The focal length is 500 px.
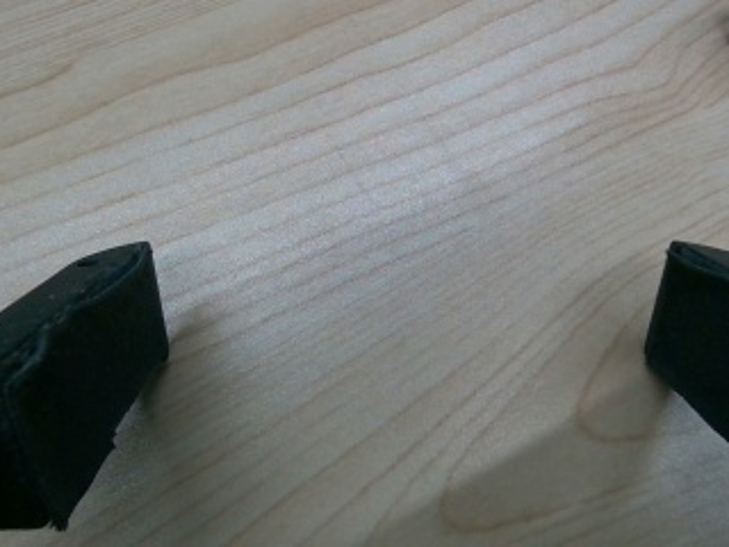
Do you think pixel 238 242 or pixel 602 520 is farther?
pixel 238 242

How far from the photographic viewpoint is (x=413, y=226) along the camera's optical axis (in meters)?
0.106

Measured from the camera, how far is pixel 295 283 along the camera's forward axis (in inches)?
3.97

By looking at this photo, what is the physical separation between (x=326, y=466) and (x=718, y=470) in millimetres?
70

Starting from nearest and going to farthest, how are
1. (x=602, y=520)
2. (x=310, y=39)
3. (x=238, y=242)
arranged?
(x=602, y=520)
(x=238, y=242)
(x=310, y=39)

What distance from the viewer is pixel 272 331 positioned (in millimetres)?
97

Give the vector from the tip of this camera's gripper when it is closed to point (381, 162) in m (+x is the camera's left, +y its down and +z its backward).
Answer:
(0.008, -0.027, 0.000)

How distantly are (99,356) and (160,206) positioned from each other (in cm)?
4.7

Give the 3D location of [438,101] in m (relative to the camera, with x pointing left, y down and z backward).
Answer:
(-0.018, -0.041, -0.118)

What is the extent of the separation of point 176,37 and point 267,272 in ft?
0.231

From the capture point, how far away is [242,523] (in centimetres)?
8.4

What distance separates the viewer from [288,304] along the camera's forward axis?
0.325 ft

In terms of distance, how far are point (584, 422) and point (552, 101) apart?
7.5 centimetres

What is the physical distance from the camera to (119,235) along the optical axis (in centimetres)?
10.5

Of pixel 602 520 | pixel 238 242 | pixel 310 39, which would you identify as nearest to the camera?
pixel 602 520

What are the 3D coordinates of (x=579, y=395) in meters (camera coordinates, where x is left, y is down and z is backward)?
(-0.041, 0.023, -0.092)

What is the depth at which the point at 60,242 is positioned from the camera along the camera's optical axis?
10.4cm

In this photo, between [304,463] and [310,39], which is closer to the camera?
[304,463]

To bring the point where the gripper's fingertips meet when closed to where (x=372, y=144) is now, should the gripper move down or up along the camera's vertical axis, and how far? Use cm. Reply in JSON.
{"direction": "up", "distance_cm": 3.2}

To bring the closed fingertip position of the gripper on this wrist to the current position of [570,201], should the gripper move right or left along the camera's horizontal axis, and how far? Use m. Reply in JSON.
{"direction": "right", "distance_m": 0.034}

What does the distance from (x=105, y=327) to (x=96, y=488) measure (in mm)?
35

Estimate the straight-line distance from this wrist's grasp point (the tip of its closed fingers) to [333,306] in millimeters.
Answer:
22

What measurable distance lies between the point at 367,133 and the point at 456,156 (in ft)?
0.069

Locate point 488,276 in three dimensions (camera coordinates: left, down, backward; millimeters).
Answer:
(-26, 1, -101)

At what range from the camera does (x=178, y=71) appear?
12.2 cm

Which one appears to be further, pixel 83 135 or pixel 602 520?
pixel 83 135

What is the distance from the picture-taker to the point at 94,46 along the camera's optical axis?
125 mm
